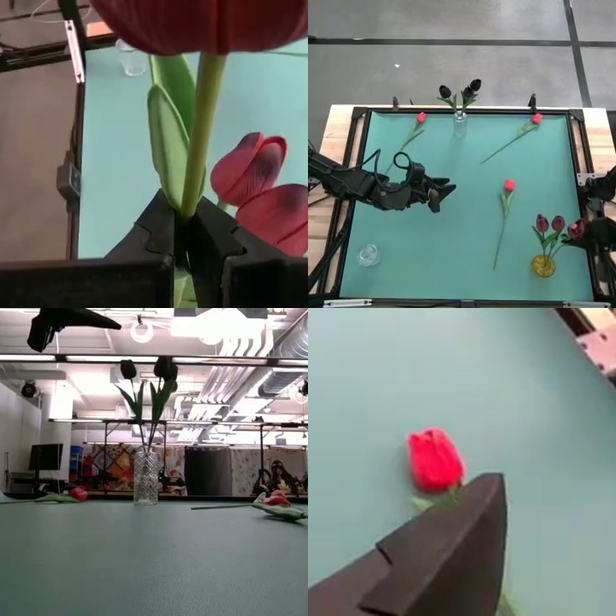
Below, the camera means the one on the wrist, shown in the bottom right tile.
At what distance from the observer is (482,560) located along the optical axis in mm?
87

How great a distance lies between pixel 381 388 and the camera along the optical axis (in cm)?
45.6

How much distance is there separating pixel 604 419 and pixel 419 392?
214mm

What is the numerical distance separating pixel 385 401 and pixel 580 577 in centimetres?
20.0

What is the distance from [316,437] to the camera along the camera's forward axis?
0.403m

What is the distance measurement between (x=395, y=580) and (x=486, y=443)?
41.7 cm

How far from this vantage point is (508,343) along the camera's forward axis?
1.882 ft

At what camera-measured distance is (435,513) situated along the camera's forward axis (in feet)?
0.289

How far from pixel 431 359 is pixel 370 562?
440mm

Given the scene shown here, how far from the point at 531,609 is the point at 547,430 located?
17.7 cm

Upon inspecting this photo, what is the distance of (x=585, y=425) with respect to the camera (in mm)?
572

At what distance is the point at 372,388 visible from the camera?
0.450 metres

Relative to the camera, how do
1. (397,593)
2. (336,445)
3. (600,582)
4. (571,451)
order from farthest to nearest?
(571,451) > (600,582) > (336,445) > (397,593)

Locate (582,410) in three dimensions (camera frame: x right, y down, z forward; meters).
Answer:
(0.121, -0.051, 0.579)

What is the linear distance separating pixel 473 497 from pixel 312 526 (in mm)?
292

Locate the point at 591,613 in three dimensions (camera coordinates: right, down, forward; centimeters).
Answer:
(9.9, 11.4, 44.7)

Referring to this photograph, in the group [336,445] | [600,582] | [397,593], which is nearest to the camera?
[397,593]

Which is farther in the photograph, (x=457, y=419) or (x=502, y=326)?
(x=502, y=326)

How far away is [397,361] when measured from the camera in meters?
0.480

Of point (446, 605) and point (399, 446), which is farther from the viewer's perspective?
point (399, 446)

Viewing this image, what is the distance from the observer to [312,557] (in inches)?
14.20

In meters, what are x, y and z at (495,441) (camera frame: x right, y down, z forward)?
(0.029, -0.017, 0.490)

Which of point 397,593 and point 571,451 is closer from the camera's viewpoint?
point 397,593
